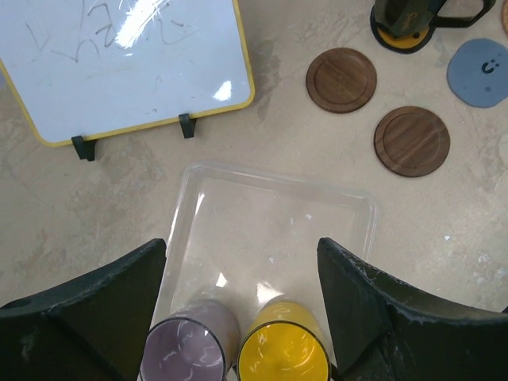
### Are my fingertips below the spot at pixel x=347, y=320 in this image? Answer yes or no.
no

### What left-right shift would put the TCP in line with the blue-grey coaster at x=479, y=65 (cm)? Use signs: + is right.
28.8

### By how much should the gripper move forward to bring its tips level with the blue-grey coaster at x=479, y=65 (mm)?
294

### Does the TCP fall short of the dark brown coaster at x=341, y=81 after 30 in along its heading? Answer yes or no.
no

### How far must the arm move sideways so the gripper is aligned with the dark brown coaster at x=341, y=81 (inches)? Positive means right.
4.7

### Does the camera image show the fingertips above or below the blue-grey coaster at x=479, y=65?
below

